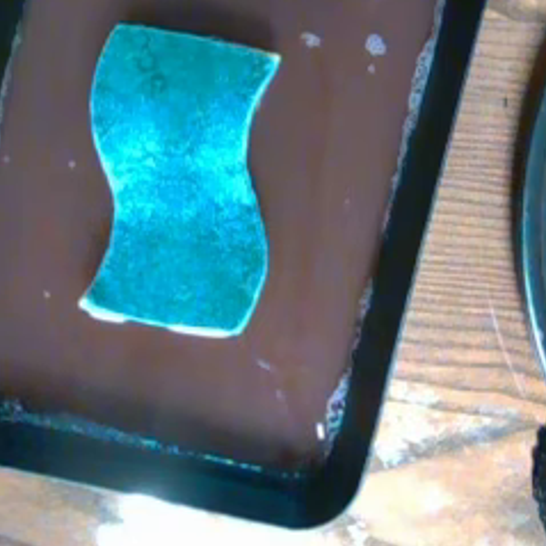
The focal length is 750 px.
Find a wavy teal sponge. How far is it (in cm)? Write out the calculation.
Location: (179, 85)
Opposite edges: (170, 327), (186, 35)
Apparent size = sqrt((186 - 170)^2 + (327 - 35)^2) = 292 px
True size: about 11.5 cm
Distance = focal length * true size / apparent size = 750 * 11.5 / 292 = 29.5 cm
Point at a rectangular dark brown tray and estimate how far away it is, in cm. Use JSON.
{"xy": [42, 453], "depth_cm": 30.5}
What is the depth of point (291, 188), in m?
0.321
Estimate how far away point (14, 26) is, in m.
0.308
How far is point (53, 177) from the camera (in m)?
0.314
